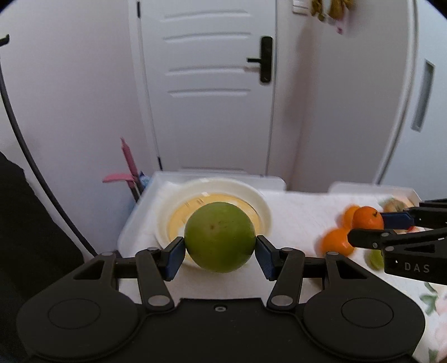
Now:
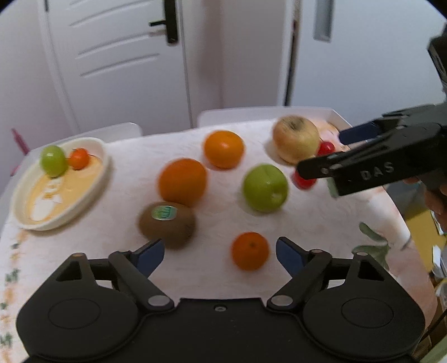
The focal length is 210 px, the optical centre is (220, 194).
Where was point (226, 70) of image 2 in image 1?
[312, 120]
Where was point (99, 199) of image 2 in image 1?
hidden
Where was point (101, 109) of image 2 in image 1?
[183, 130]
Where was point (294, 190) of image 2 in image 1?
hidden
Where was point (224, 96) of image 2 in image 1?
[304, 141]
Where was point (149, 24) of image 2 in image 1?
[246, 59]
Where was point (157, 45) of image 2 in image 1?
[250, 82]
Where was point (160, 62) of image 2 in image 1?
[250, 99]
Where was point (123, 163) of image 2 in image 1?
[274, 215]
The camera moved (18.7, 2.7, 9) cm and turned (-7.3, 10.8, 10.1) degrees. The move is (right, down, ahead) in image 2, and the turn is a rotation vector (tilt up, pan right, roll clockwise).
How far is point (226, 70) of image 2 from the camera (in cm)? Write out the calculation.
Match in image 1: (312, 120)
Lens distortion: too large to triangulate
Depth by eye ≈ 89.2 cm
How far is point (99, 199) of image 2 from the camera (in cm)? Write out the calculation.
Match in image 1: hidden, so can't triangulate
Depth by eye ≈ 26.1 cm
